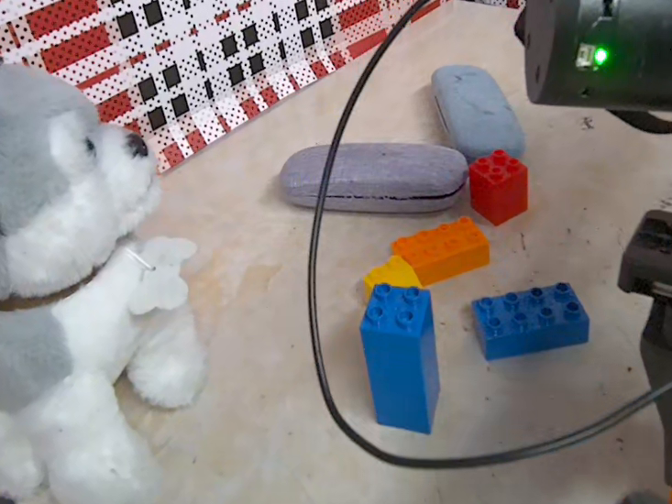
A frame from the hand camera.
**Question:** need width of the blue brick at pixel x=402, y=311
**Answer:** 0.036 metres

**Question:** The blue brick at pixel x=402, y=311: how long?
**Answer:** 0.081 metres

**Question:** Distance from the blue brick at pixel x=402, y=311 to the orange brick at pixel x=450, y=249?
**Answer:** 0.130 metres

